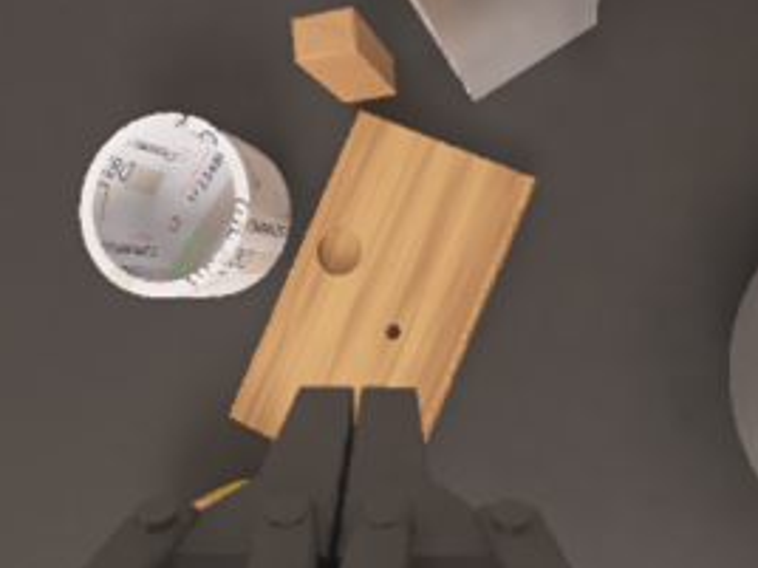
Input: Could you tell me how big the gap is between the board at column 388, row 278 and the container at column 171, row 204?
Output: 1.0 centimetres.
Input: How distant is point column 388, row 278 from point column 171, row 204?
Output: 9.2 centimetres.
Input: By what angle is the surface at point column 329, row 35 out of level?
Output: 1°.
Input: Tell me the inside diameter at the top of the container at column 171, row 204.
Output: 5.3 centimetres.
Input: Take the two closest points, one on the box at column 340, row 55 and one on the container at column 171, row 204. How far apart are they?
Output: 3.5 centimetres.
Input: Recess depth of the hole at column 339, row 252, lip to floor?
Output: 0.6 centimetres.
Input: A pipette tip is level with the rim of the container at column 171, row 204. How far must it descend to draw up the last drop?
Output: 3.5 centimetres.
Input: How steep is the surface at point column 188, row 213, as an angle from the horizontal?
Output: 0°.
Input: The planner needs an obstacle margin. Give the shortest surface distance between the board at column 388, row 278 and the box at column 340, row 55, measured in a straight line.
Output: 0.6 centimetres.
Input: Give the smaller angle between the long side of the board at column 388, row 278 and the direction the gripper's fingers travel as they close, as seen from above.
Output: 67°.
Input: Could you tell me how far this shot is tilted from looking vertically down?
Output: 15°.
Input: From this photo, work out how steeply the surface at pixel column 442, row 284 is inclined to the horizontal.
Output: 0°.
